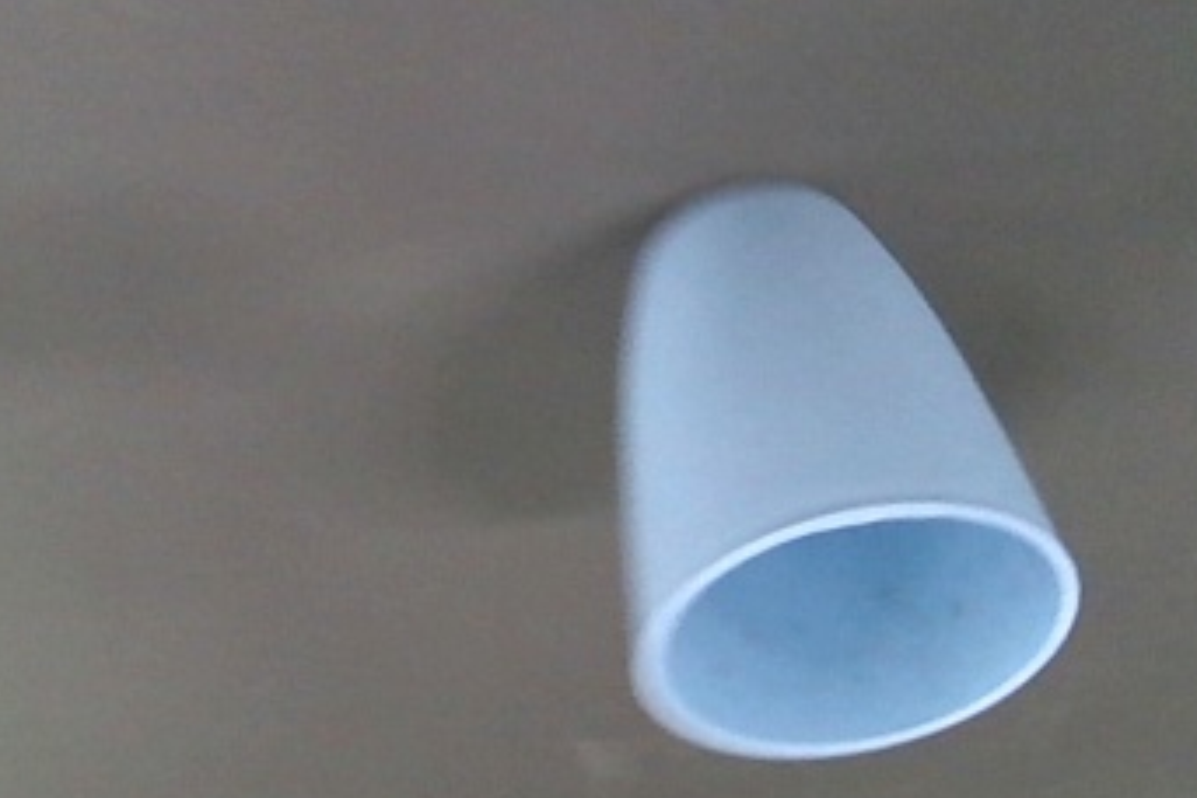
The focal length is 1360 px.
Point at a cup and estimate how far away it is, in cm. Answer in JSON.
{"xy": [817, 449], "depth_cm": 21.5}
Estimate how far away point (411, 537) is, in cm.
37.8
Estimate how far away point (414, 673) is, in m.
0.425
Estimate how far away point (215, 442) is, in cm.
34.7
